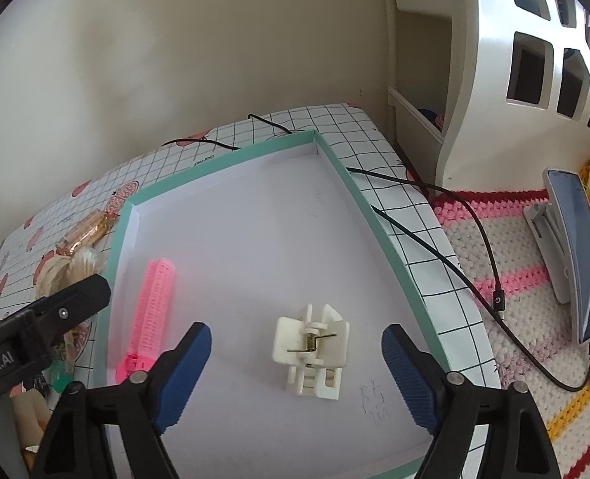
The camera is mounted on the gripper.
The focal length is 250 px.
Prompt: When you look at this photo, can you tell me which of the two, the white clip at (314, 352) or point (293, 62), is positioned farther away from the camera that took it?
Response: point (293, 62)

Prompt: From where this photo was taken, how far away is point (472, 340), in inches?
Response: ~5.1 inches

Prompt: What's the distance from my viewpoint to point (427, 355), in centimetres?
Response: ~7.6 centimetres

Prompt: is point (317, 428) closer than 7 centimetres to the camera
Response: nope

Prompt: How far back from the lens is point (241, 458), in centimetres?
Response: ~10.8 centimetres

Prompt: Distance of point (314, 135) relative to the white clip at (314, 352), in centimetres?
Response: ~21.6 centimetres

